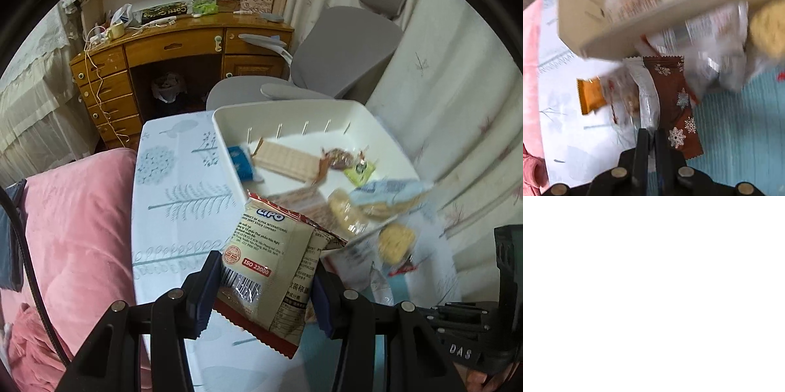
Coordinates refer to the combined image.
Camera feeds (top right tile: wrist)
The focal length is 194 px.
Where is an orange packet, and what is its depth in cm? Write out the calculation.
Pixel: (590, 96)
Edge pixels: (589, 79), (595, 111)
Size in pixels = sqrt((595 - 589)^2 + (111 - 79)^2) = 33 px
True size ≈ 4.5 cm
Depth = focal length * true size / size in pixels = 194 * 4.5 / 33 = 26.5 cm
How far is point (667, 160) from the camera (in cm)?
8.6
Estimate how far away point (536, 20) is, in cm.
58.9
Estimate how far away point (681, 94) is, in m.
0.138
